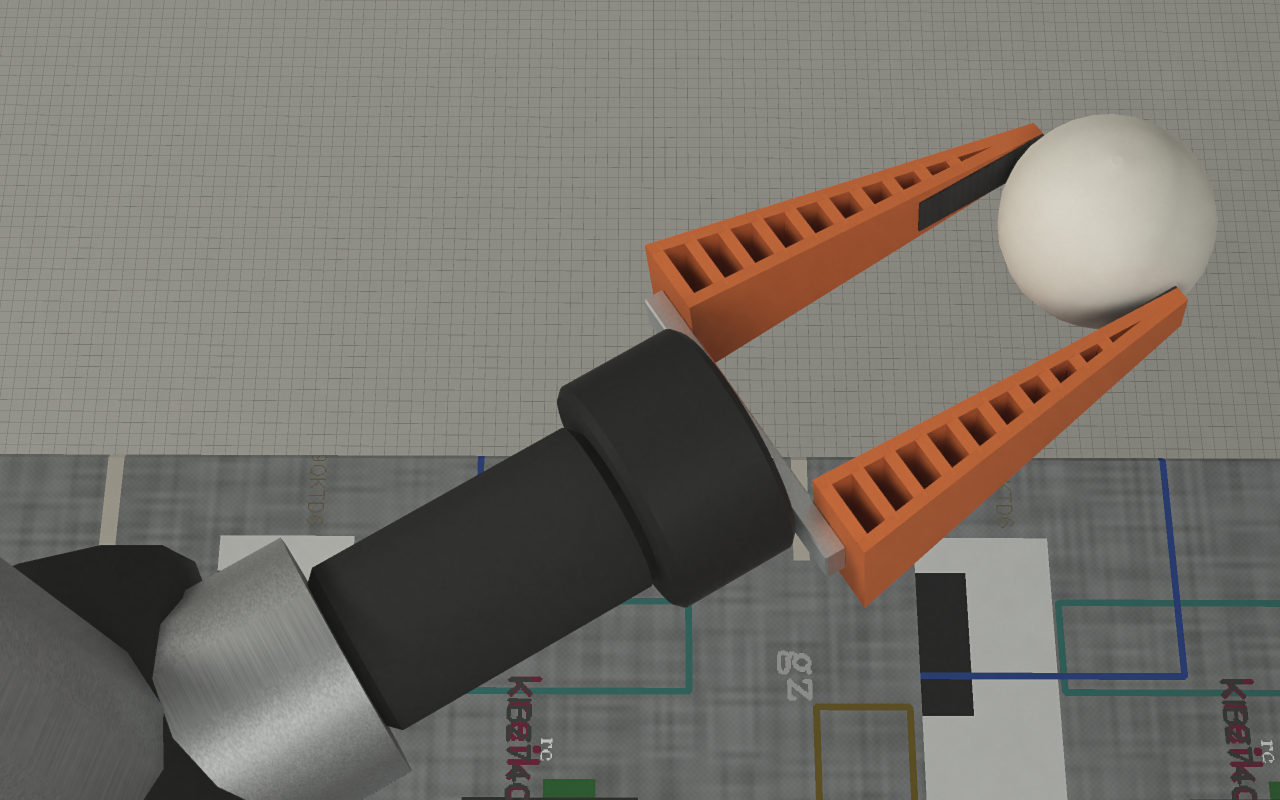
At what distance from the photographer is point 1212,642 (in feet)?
2.526

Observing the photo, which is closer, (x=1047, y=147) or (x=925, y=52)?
(x=1047, y=147)

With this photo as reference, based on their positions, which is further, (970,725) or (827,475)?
(970,725)

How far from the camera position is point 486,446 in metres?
1.462

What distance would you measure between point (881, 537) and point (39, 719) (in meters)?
0.196

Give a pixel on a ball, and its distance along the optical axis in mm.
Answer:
[1106,218], 510 mm

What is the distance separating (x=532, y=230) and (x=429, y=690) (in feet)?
3.481

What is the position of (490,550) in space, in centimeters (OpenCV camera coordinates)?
(-3.6, 3.6, 48.5)

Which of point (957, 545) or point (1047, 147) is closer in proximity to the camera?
point (1047, 147)

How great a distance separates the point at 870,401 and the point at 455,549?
1.014m

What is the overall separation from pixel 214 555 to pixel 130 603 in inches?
12.22

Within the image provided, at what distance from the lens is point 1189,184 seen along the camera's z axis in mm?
516

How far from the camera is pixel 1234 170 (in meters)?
1.551

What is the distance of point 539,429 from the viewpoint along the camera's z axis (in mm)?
1468

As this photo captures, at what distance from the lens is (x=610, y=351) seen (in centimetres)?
149.1

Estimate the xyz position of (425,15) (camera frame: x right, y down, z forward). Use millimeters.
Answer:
(-169, -304, 1602)

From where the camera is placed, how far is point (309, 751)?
469 millimetres

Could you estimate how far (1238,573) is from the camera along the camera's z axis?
780 mm
